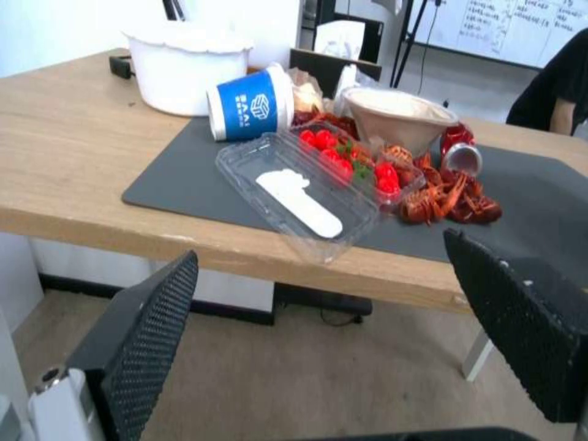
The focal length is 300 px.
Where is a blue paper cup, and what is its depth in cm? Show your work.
Pixel: (250, 106)
Opposite edges: (209, 116), (292, 92)
Size in pixels = √((292 − 209)² + (116 − 92)²) = 86 px
Real size ≈ 12.3 cm
Distance = focal length × real size ÷ size in pixels = 300 × 12.3 ÷ 86 = 42.9 cm
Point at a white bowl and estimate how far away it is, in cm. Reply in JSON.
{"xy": [180, 59], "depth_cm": 44.0}
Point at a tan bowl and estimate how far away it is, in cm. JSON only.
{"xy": [392, 117], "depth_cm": 42.4}
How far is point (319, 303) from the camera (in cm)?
123.0
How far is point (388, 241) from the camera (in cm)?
31.3
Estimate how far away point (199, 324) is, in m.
1.134
